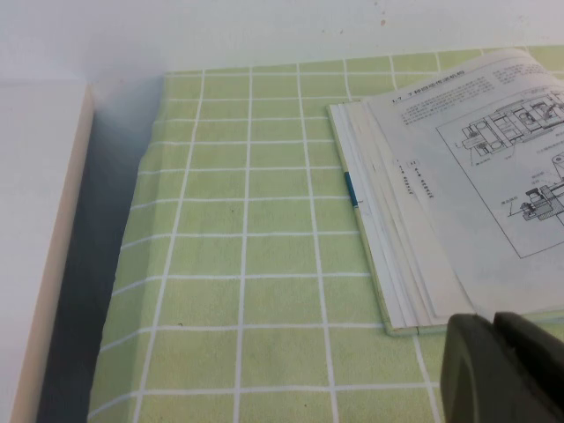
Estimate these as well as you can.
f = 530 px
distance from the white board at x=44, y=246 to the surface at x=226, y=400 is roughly 182 millimetres
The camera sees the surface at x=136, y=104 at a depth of 603 millimetres.
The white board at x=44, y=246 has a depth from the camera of 374 millimetres.
